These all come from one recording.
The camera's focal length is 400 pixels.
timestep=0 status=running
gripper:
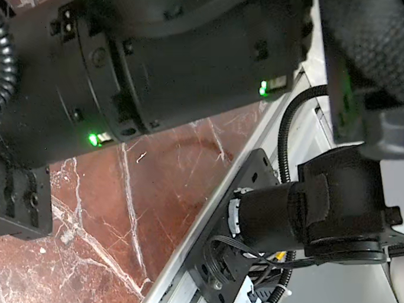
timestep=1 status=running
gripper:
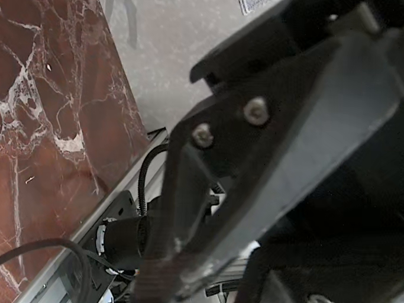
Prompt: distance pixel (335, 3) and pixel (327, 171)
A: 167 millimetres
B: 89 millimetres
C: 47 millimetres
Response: C: 47 millimetres

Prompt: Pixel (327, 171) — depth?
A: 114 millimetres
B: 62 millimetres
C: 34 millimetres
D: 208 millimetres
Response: A: 114 millimetres

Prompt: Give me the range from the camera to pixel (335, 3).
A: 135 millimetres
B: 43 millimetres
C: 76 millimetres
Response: A: 135 millimetres

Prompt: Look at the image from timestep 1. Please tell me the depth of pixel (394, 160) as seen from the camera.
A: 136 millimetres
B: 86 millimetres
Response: A: 136 millimetres

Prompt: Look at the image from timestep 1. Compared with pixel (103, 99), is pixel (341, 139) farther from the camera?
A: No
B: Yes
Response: A: No

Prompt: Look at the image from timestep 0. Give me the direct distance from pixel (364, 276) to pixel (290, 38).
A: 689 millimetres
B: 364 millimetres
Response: A: 689 millimetres

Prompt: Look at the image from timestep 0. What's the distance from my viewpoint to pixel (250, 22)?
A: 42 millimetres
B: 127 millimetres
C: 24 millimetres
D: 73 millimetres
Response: B: 127 millimetres

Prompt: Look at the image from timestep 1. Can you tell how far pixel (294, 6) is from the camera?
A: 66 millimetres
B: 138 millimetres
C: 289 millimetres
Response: B: 138 millimetres

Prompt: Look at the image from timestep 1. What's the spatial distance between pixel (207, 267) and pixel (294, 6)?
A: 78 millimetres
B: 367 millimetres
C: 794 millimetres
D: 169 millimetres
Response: A: 78 millimetres

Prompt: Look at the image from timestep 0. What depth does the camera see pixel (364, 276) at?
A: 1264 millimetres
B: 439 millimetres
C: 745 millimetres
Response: C: 745 millimetres

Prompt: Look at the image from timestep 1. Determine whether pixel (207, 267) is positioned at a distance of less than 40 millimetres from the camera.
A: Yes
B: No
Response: B: No

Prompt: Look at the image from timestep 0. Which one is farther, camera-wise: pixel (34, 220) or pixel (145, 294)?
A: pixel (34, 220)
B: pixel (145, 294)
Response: B: pixel (145, 294)

